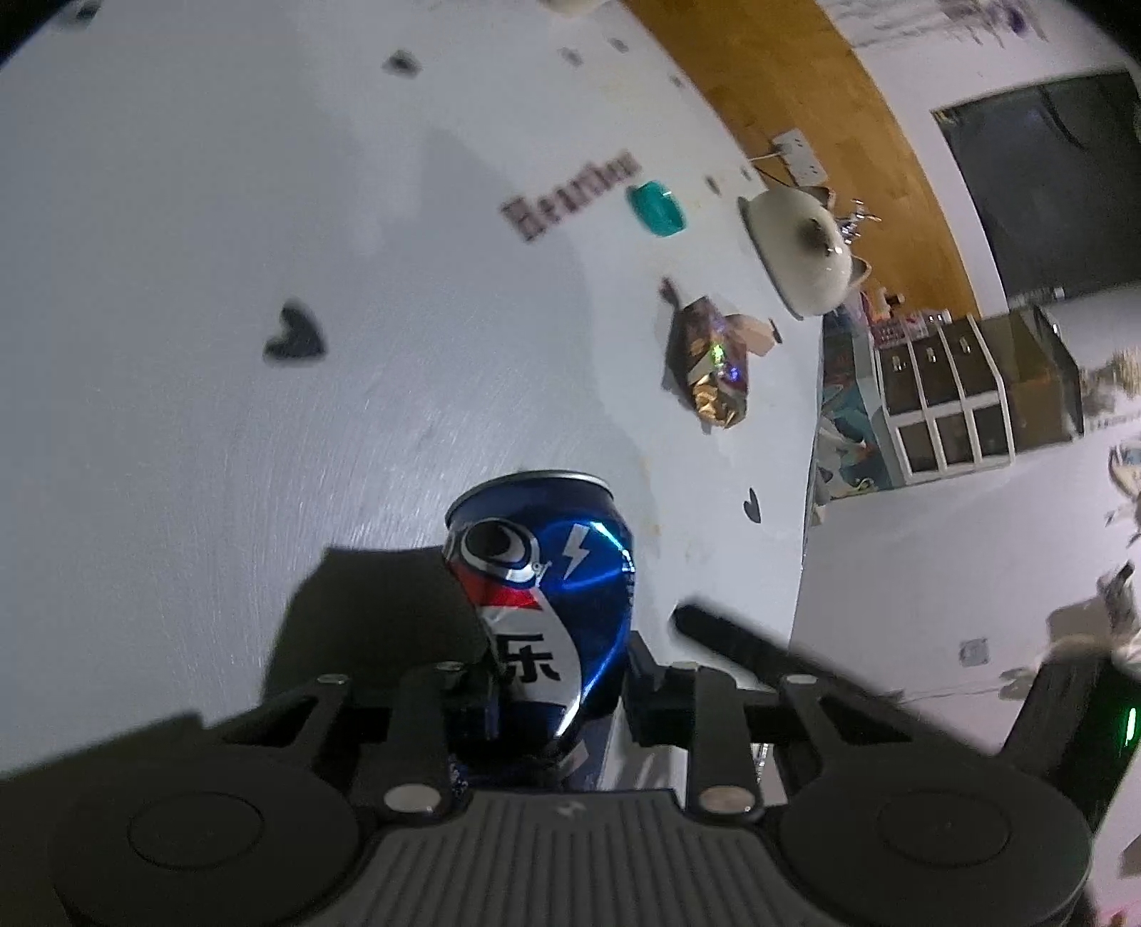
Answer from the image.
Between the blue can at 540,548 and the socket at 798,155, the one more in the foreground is the blue can.
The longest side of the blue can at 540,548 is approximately 6 cm.
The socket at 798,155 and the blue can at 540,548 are 152 cm apart.
